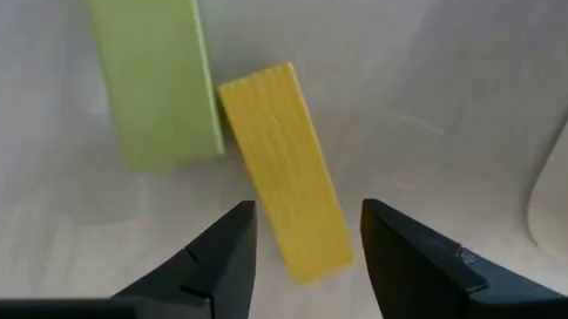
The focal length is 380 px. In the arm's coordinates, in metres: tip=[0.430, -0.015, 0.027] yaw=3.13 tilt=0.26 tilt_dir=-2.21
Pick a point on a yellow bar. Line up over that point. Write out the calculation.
Yellow bar: pixel (286, 170)
Where the gripper would land: (312, 214)
Offset right in the image ~ -0.008 m
Offset up in the image ~ 0.014 m
Image right, in the arm's axes = (cos(yaw), sin(yaw)) = (cos(3.13), sin(3.13)) = (-1.000, 0.012)
Image up, in the arm's axes = (-sin(yaw), cos(yaw)) = (-0.012, -1.000)
Move = offset right * image right + offset up * image up = -0.008 * (-1.000, 0.012) + 0.014 * (-0.012, -1.000) = (0.008, -0.014) m
New position = tip + move = (0.430, -0.015) + (0.008, -0.014) = (0.438, -0.029) m
Length of the move = sqrt(0.008**2 + (-0.014)**2) = 0.016 m
Lined up before moving (within 0.02 m)? 0.016 < 0.02, so yes
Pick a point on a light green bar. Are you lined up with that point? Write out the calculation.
Light green bar: pixel (149, 59)
Where the gripper would land: (312, 214)
Offset right in the image ~ -0.047 m
Offset up in the image ~ 0.044 m
Image right, in the arm's axes = (cos(yaw), sin(yaw)) = (cos(3.13), sin(3.13)) = (-1.000, 0.012)
Image up, in the arm's axes = (-sin(yaw), cos(yaw)) = (-0.012, -1.000)
Move = offset right * image right + offset up * image up = -0.047 * (-1.000, 0.012) + 0.044 * (-0.012, -1.000) = (0.046, -0.045) m
New position = tip + move = (0.430, -0.015) + (0.046, -0.045) = (0.476, -0.060) m
Length of the move = sqrt(0.046**2 + (-0.045)**2) = 0.064 m
Lined up (within 0.02 m)? 0.064 >= 0.02, so no
